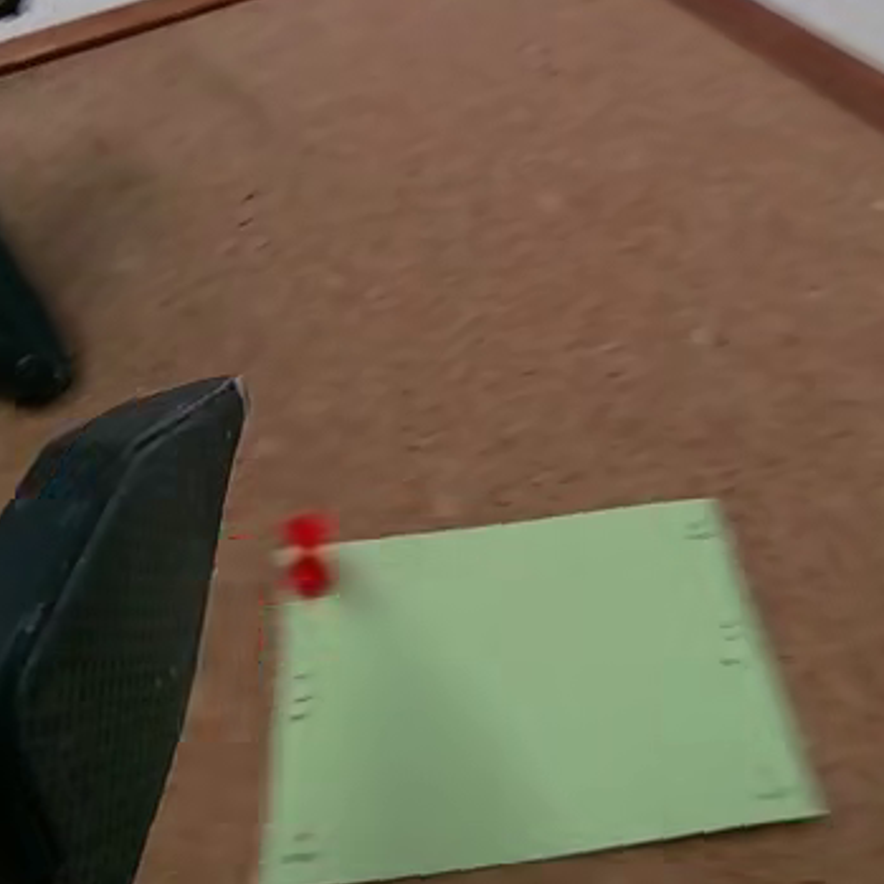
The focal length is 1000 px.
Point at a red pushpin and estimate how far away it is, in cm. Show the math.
Position in the image: (305, 566)
Edges: (305, 514), (310, 595)
Size in pixels = √((310 − 305)² + (595 − 514)²) = 81 px
Real size ≈ 1.3 cm
Distance = focal length × real size / size in pixels = 1000 × 1.3 / 81 = 16.0 cm
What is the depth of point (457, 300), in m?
0.205
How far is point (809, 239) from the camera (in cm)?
21.1
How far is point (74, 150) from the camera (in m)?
0.257
